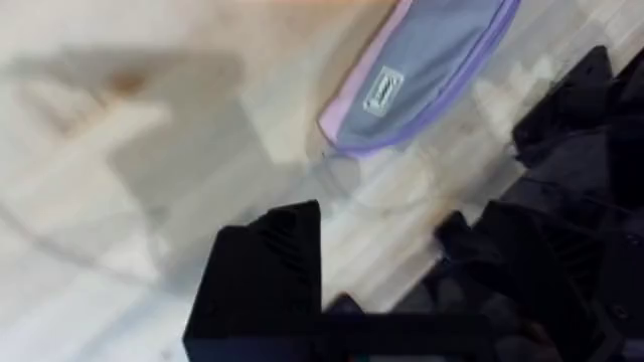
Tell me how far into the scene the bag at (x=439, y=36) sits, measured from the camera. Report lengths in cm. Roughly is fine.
around 31 cm
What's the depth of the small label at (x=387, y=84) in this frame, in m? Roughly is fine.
around 0.32 m
